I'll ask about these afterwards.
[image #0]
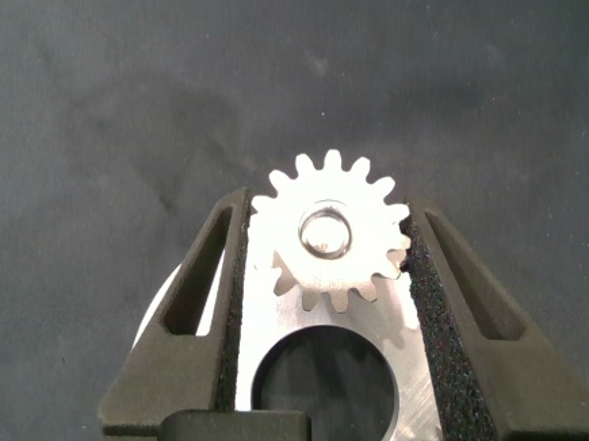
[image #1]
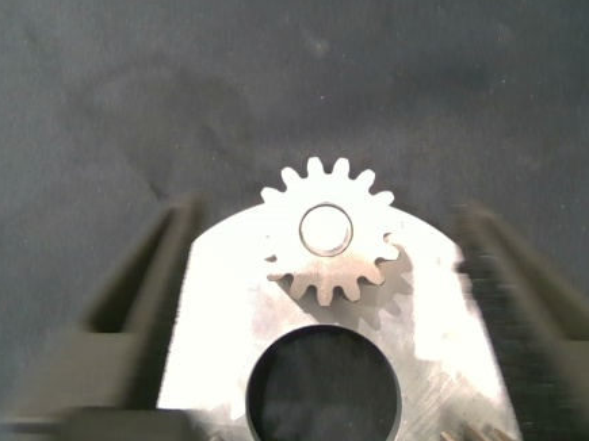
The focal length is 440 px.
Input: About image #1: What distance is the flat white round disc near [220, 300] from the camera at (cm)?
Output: 14.2
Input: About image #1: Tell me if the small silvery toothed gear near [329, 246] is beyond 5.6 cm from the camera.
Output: Yes.
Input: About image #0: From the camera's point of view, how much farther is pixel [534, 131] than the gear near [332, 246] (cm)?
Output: 5.5
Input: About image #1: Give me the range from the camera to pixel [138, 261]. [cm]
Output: 9.4
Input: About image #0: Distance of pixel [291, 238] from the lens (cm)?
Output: 11.1
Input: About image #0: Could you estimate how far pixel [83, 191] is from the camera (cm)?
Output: 16.6
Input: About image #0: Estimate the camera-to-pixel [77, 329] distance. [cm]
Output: 15.9
